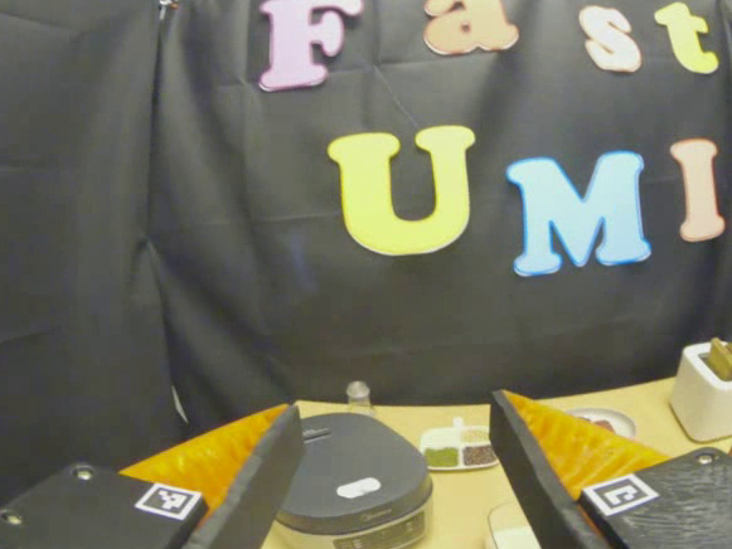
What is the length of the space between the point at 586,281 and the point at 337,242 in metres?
0.652

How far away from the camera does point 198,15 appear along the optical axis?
99.4cm

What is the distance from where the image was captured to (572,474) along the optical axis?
0.088 metres

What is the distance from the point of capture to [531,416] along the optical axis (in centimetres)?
12.9

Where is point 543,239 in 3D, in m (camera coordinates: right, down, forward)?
(0.439, -0.088, 0.926)

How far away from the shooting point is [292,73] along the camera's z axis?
95.8cm

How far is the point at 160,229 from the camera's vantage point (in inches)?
41.30

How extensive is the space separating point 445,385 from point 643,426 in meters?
0.530

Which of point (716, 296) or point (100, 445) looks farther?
point (716, 296)

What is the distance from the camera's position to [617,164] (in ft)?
2.817

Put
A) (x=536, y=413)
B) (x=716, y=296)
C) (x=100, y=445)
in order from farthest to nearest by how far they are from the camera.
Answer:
1. (x=716, y=296)
2. (x=100, y=445)
3. (x=536, y=413)

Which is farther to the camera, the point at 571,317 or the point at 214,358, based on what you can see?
the point at 214,358

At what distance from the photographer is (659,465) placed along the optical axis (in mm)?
72

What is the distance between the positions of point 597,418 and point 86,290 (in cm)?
124.8

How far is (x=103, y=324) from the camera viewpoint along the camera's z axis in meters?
0.852

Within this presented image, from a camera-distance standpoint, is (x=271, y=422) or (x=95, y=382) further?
(x=95, y=382)

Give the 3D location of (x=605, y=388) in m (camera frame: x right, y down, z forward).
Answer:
(0.662, 0.397, 0.962)

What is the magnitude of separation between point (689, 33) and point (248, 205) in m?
1.502

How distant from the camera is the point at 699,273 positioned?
2.829 ft

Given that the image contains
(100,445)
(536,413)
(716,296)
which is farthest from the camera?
(716,296)

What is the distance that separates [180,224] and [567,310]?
1072mm

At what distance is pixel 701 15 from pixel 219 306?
1.870 metres

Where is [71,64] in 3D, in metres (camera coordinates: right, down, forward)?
(-0.807, -0.576, 0.711)
